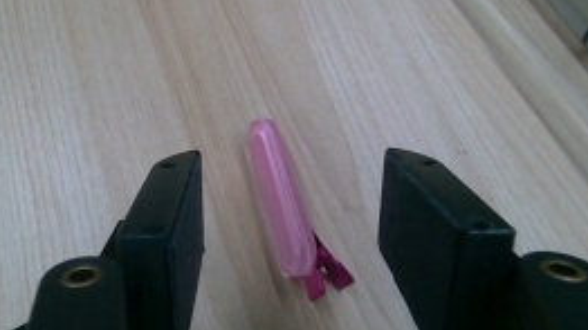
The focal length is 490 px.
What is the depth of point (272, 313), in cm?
12.7
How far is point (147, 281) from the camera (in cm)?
7.0
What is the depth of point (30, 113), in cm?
15.2
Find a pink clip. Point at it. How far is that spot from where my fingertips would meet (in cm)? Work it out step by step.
Where the fingertips would meet: pixel (291, 183), depth ≈ 11.2 cm
Pink clip: pixel (304, 259), depth ≈ 12.5 cm
Ahead = object depth − fingertip depth = 12.5 − 11.2 = 1.3 cm
Right of the fingertips ≈ 0.4 cm
Down from the fingertips ≈ 2.0 cm
Total distance = √(ahead² + right² + down²) = √(1.3² + 0.4² + 2.0²) = 2.4 cm
